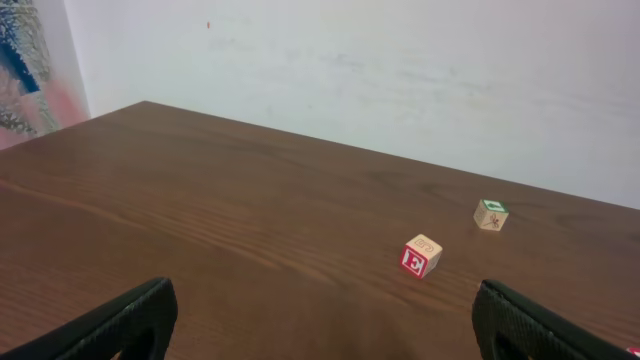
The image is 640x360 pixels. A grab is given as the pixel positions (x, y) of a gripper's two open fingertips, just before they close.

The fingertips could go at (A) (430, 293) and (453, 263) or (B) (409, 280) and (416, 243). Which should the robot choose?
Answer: B

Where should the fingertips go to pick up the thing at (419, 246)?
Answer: [[412, 280], [444, 260]]

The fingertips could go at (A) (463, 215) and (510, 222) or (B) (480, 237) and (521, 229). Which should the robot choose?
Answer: A

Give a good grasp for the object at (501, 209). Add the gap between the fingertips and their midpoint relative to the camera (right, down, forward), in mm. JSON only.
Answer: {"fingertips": [[466, 210], [510, 229]], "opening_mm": 59, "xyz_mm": [230, 55, 449]}

